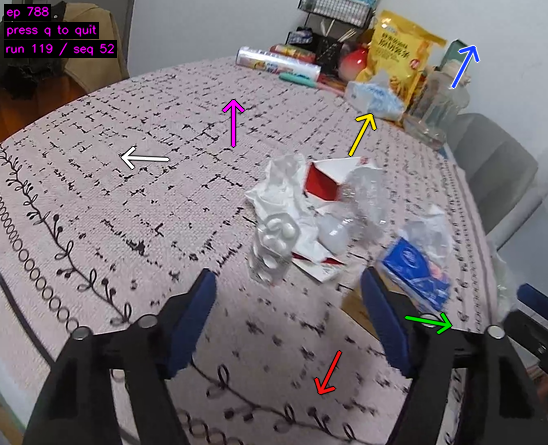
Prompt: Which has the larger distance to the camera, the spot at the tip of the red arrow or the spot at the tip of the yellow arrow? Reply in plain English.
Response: The spot at the tip of the yellow arrow, by depth.

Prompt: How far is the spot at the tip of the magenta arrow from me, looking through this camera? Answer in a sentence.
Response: The spot at the tip of the magenta arrow sits about 362 millimetres away.

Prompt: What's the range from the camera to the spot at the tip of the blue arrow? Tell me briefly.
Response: Maybe 544 millimetres.

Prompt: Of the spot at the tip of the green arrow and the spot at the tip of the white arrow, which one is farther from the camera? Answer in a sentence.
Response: That's the spot at the tip of the white arrow.

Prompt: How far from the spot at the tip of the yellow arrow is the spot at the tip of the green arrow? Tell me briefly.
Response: Looks like 461 millimetres.

